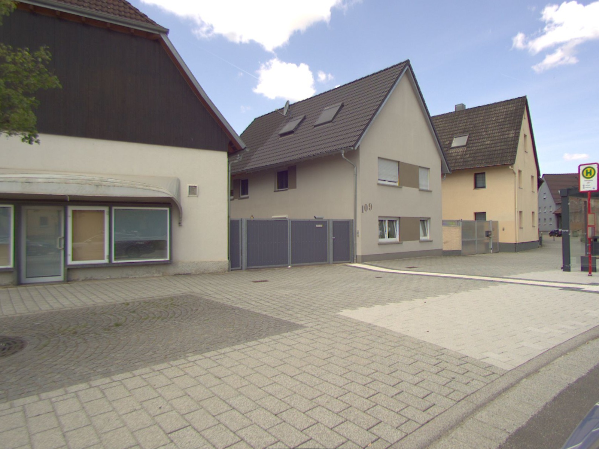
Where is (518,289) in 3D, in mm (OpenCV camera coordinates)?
(4683, 1346, 7828)

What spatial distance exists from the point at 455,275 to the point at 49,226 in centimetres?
1161

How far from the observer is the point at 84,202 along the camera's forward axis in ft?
34.6

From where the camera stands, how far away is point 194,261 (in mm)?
12098

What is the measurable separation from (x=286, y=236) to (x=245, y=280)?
3.57 metres

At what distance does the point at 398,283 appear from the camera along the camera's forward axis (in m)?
9.39

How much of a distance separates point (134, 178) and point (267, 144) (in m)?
10.7

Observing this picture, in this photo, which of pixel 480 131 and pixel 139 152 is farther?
pixel 480 131

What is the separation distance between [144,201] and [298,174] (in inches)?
331

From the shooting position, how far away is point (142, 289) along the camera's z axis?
9.05 metres

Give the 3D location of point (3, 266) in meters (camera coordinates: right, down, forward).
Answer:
(-7.57, 1.04, 9.74)

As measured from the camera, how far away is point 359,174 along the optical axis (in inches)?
609

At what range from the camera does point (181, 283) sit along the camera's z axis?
9.95 meters

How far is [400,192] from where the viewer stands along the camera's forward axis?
56.6 ft

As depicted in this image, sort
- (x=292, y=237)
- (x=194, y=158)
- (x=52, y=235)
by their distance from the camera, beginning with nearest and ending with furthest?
1. (x=52, y=235)
2. (x=194, y=158)
3. (x=292, y=237)

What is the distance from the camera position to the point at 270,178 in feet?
65.0

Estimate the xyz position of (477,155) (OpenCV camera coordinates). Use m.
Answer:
(11.93, -4.43, 24.59)

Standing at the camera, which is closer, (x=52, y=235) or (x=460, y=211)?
(x=52, y=235)

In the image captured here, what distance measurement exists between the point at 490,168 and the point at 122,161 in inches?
867

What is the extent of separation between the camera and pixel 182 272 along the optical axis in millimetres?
11880

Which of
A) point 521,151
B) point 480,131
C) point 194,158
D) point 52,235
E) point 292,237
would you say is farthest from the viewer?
point 480,131

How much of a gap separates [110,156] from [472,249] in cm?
1874

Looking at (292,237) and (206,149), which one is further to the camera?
(292,237)
